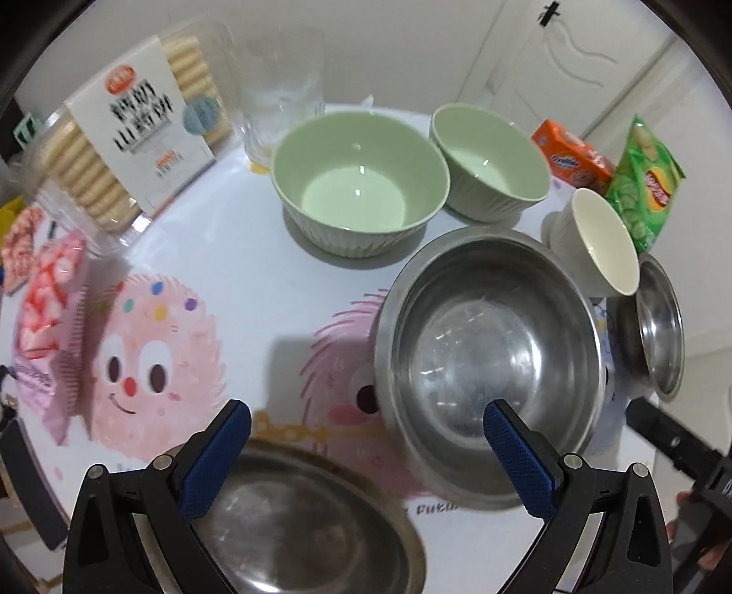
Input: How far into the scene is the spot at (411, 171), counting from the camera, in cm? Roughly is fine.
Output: 19 cm
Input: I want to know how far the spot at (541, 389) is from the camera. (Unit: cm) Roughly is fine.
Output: 20 cm
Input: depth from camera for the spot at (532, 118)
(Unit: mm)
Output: 1072 mm
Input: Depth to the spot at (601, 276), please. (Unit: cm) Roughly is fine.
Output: 18 cm
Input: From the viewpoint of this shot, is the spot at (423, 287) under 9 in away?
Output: yes
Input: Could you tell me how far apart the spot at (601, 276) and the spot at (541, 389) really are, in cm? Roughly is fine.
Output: 11 cm
